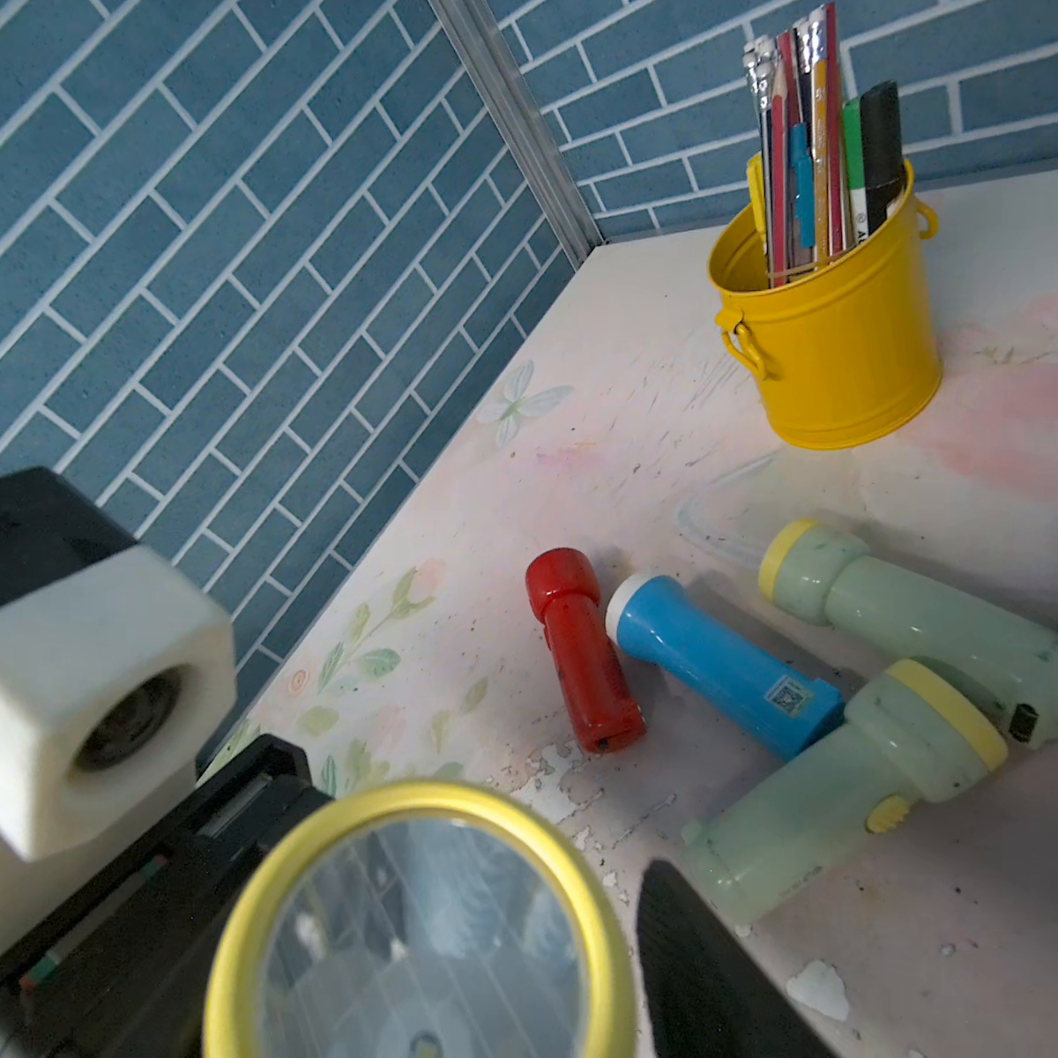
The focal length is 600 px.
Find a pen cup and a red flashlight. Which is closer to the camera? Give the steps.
Pen cup: pixel (834, 339), depth ≈ 30.4 cm
Red flashlight: pixel (563, 589), depth ≈ 37.3 cm
Depths: 30.4 < 37.3
Closer to the camera: pen cup
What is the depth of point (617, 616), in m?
0.334
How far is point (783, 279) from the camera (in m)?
0.326
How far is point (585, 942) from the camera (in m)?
0.072
